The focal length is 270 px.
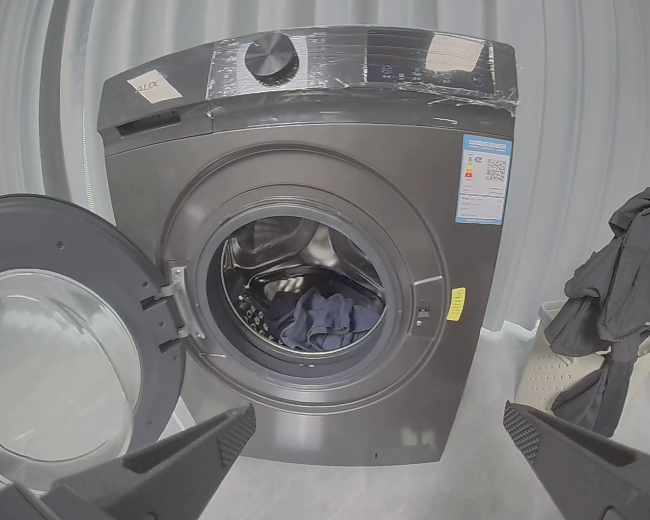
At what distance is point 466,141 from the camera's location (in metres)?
0.269

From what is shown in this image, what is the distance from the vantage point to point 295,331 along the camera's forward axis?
569 mm

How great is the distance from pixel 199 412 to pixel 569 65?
152.3cm

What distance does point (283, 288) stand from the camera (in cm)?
71.9

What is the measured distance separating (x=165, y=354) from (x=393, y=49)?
1.701 ft

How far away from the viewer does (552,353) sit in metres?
0.463

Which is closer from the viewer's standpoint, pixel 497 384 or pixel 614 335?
pixel 614 335

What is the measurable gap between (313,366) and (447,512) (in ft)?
1.488

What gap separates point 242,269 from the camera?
0.723 meters

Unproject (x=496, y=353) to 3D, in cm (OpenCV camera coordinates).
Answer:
(65.7, 36.6, 85.2)

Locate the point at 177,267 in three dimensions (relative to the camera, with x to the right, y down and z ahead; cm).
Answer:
(-23.5, 1.0, 40.2)

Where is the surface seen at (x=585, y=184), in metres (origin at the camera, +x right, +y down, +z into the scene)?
(1.005, -0.325, 0.714)

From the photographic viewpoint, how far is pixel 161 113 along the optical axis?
0.306 m

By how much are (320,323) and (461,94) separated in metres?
0.490

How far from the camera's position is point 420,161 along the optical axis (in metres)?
0.287

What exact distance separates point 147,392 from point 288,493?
0.398 meters

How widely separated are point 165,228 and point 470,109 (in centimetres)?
43.8

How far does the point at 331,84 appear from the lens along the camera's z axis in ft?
0.867

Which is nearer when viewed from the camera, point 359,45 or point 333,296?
point 359,45

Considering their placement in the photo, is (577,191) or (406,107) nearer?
(406,107)

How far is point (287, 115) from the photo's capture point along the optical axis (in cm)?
29.0
